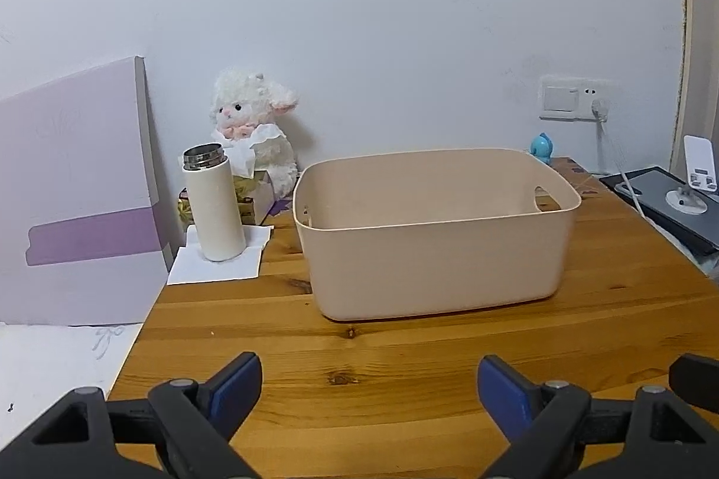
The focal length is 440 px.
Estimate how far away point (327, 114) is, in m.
0.82
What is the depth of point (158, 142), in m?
0.81
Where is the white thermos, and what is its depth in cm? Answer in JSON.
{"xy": [214, 204], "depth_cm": 54.5}
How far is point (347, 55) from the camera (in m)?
0.76
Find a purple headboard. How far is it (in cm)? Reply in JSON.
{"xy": [28, 201], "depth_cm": 73.4}
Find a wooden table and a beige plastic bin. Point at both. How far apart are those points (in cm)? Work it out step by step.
Wooden table: pixel (371, 372), depth ≈ 40.2 cm
Beige plastic bin: pixel (439, 248), depth ≈ 40.3 cm
Offset in the image plane ≈ 13.1 cm
Depth offset = 40.3 − 40.2 = 0.1 cm
Straight-line distance = √(offset in the image plane² + depth offset²) = √(13.1² + 0.1²) = 13.1 cm
